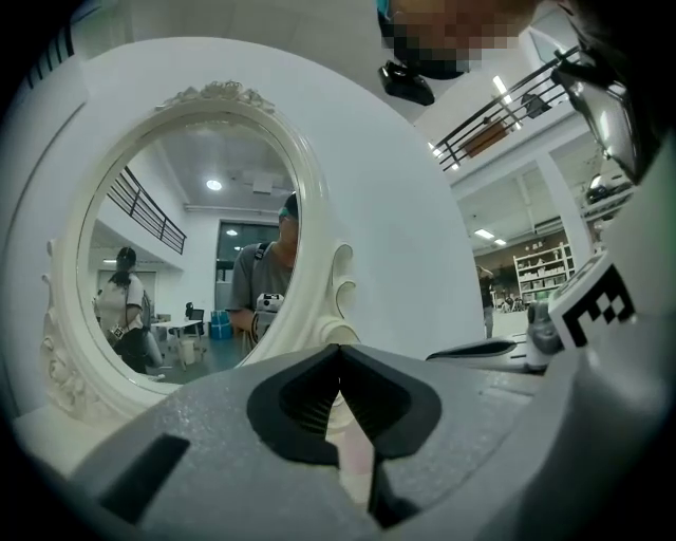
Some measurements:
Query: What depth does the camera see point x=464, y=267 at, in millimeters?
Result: 555 millimeters
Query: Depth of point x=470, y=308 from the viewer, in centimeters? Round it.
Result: 52 centimeters
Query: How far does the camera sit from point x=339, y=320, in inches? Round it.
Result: 9 inches
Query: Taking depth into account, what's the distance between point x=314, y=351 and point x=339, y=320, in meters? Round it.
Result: 0.14 meters
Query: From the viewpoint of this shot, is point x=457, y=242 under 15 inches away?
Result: No
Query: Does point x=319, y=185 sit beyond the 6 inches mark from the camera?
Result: Yes
